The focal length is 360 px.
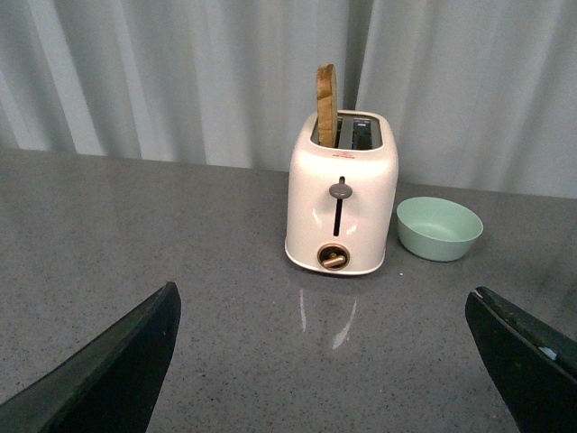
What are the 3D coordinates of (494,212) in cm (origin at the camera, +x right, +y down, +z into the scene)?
(36.1, -1.6, 62.5)

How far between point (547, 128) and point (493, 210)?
16.7 centimetres

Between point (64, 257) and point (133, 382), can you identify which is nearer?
point (133, 382)

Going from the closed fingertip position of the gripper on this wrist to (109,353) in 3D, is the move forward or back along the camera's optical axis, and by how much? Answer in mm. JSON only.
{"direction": "back", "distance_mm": 31}

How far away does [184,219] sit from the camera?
0.59 meters

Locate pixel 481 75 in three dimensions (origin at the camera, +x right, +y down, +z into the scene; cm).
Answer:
(32.2, -24.3, 59.3)

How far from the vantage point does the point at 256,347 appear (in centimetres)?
37.3

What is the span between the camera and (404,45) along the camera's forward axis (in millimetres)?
594

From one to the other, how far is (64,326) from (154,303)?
38.6cm

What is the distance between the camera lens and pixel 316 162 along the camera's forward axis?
1.272 ft

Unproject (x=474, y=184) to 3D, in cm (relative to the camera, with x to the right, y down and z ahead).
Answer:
(36.6, -7.3, 70.1)

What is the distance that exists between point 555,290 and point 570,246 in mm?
129

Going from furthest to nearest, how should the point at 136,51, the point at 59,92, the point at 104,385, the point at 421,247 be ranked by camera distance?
the point at 59,92 → the point at 136,51 → the point at 421,247 → the point at 104,385

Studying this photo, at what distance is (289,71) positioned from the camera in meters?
0.64

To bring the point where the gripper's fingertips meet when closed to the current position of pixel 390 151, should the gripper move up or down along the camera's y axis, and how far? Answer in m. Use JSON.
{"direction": "up", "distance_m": 0.102}

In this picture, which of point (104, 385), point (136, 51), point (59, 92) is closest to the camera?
point (104, 385)

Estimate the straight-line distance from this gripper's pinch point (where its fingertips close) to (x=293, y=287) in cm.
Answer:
35.7

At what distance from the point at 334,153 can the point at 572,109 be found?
0.48 meters

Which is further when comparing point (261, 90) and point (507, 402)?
point (261, 90)

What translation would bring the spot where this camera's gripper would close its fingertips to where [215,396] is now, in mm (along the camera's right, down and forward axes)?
(-76, 138, 225)

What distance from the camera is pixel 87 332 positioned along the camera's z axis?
38.7cm

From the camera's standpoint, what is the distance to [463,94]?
0.61 meters

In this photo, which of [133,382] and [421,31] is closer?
[133,382]

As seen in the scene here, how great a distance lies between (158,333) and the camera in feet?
0.28

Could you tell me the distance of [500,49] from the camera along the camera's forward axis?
56.8cm

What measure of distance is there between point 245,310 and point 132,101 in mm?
515

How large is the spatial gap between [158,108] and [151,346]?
721 mm
